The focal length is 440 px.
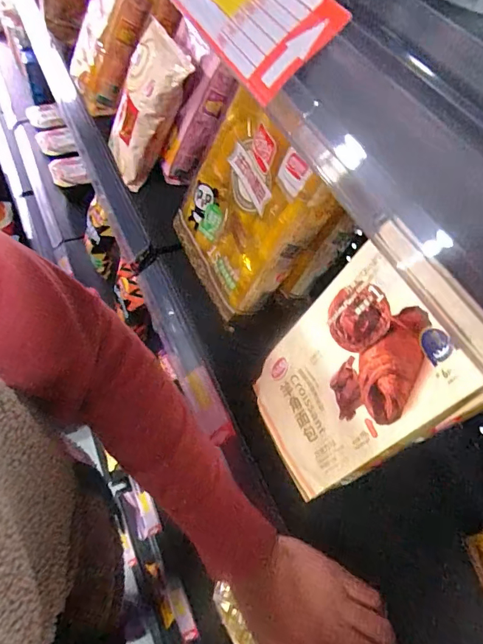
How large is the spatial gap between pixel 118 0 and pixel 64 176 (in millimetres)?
761

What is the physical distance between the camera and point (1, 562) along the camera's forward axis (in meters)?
0.25

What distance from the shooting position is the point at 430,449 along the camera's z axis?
0.51 metres

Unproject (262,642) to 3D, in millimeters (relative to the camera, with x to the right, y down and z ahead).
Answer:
(18, 276, 380)

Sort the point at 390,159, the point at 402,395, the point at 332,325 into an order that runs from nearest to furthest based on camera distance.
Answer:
the point at 390,159, the point at 402,395, the point at 332,325

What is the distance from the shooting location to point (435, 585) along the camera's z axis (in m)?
0.48

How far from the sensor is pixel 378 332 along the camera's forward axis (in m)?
0.36

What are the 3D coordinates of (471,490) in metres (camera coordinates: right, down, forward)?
(0.250, 0.182, 0.479)

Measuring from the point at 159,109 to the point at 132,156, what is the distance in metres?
0.08

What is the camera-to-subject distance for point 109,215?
113.6cm

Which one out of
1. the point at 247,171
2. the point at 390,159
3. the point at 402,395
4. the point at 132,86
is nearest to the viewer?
the point at 390,159

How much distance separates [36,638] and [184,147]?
0.57m

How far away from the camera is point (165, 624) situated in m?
1.07

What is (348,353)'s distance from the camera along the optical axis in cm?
38.1

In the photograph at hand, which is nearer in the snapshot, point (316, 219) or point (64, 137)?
point (316, 219)

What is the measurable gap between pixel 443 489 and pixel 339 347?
246 millimetres

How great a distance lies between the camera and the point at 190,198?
56.2 centimetres

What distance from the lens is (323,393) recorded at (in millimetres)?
406

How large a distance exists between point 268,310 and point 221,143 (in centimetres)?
21.4

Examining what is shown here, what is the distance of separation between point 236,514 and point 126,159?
496mm

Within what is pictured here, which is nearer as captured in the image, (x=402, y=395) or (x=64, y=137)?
(x=402, y=395)

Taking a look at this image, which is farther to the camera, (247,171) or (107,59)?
(107,59)

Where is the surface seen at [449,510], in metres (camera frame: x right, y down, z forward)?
(0.232, 0.210, 0.493)
